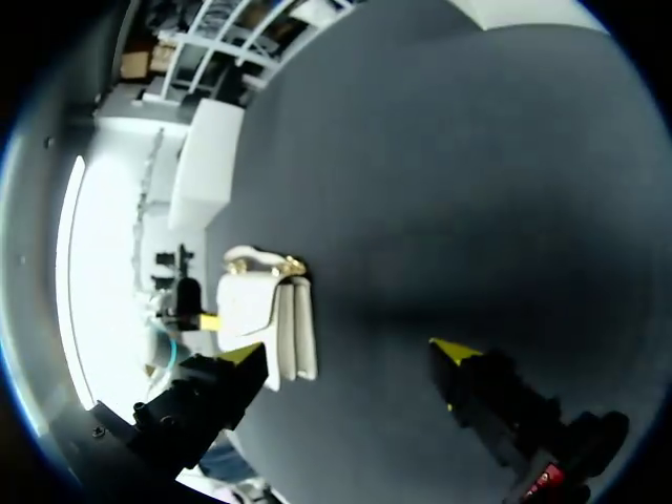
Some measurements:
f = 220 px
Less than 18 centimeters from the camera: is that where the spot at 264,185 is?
no
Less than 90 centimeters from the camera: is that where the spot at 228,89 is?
no
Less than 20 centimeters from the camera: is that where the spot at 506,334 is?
yes
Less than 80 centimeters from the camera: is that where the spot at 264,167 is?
yes
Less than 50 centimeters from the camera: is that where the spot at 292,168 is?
yes
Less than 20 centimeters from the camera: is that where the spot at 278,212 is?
no
